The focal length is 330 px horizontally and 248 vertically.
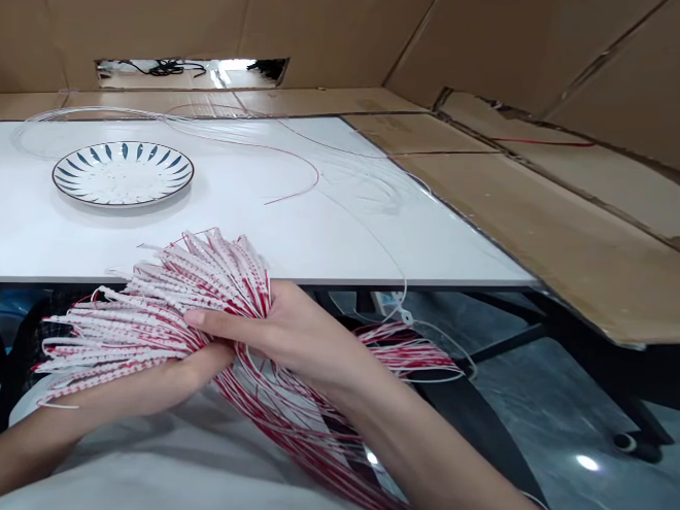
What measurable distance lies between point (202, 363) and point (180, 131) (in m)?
0.474

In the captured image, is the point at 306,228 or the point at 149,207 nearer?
the point at 149,207

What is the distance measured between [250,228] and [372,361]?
0.208 m

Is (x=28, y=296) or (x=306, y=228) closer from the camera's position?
(x=306, y=228)

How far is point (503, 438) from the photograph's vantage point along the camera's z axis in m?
0.448

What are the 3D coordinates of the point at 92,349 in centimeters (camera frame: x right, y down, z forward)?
(-14.4, 8.7, 18.2)

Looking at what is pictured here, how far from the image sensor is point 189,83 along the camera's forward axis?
632mm

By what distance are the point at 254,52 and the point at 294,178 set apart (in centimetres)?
43.4

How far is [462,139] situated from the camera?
0.678 metres

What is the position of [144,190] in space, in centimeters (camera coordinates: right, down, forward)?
(-21.2, -9.6, 34.3)

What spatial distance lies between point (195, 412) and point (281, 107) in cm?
65.2

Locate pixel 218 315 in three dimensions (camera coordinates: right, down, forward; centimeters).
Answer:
(-7.1, 5.4, 21.5)

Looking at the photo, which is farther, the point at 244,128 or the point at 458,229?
the point at 244,128

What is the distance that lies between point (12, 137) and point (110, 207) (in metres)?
0.284

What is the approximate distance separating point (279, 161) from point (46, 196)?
34.2 centimetres

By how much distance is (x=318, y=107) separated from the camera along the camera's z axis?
0.663 m

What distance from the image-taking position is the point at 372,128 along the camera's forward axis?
2.122 feet

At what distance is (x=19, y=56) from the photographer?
0.356 m

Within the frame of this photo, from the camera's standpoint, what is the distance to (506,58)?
0.616m

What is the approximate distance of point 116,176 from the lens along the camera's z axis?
0.343 metres

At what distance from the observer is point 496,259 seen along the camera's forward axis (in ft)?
1.489
